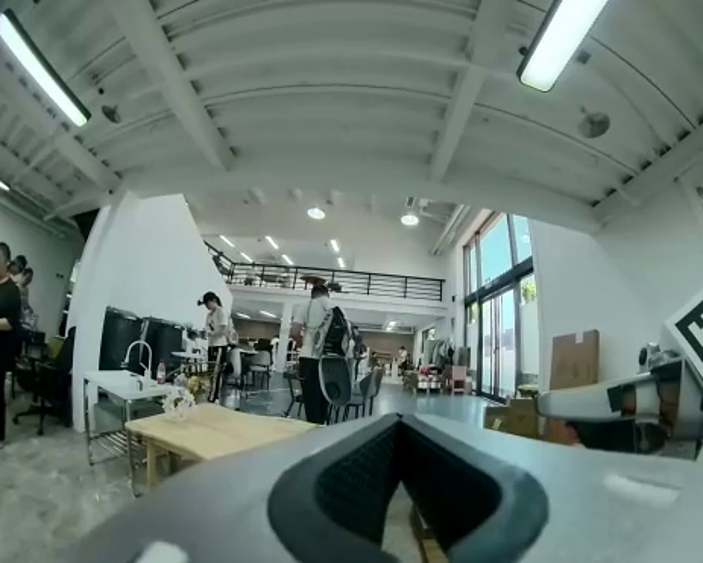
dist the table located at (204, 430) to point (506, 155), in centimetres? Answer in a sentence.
The estimated distance from point (506, 155) to the table located at (204, 430) is 280.4 cm.
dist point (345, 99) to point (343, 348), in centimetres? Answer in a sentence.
The estimated distance from point (343, 348) to point (345, 99) is 196.7 cm.
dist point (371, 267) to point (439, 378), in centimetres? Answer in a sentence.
The estimated distance from point (439, 378) to point (371, 267) is 402.0 cm.
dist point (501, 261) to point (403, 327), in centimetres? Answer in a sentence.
The estimated distance from point (403, 327) to point (501, 261) is 392.9 cm.
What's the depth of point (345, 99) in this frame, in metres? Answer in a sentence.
The distance from the camera to point (345, 99) is 1.400 m.
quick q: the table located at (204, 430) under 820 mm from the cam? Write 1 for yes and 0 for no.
0
